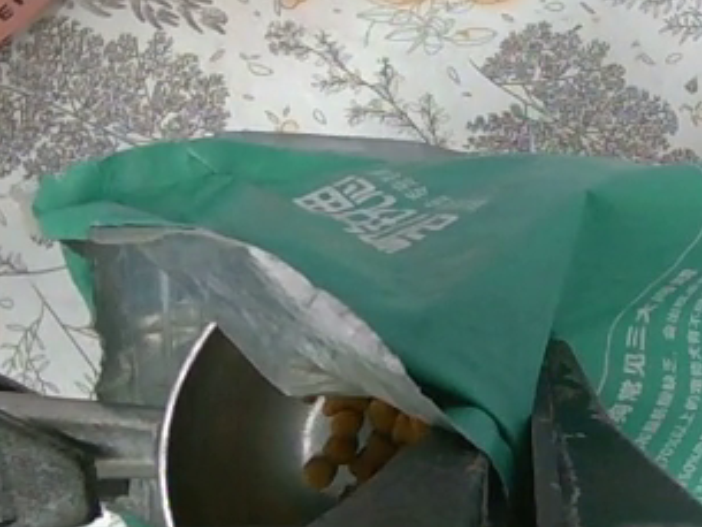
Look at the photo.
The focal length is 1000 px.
The spot at [26, 176] appears at a camera distance of 18.4 inches.
Of the spot at [496, 24] and the spot at [700, 362], the one with the larger depth is the spot at [496, 24].
In terms of distance to the camera, between the spot at [378, 31] and the spot at [546, 362] the larger belongs to the spot at [378, 31].
From the viewpoint of this photo, the spot at [445, 12] is 17.9 inches away.
The scene depth at the spot at [613, 139] is 16.9 inches.
